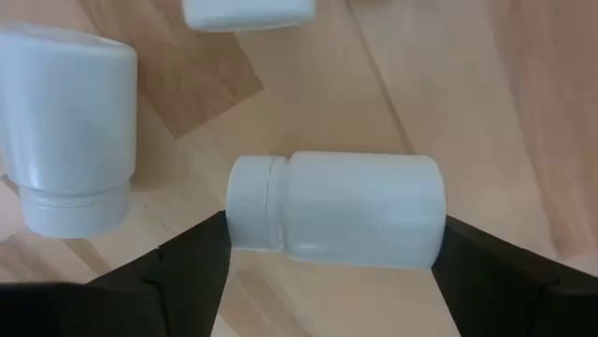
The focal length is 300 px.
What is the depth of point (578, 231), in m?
0.146
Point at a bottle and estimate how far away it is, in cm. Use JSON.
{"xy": [324, 206], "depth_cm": 9.4}
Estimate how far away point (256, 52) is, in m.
0.119
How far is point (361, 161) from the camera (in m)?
0.100
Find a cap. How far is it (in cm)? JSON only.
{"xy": [254, 195], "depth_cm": 9.7}
